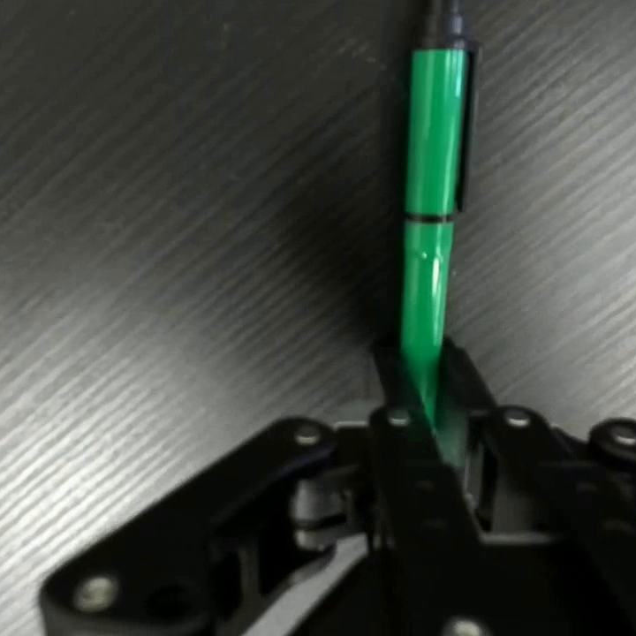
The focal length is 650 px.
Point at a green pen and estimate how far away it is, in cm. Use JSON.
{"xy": [442, 95], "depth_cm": 13.9}
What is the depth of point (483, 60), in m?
0.149
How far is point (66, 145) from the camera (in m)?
0.152
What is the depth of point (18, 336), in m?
0.165
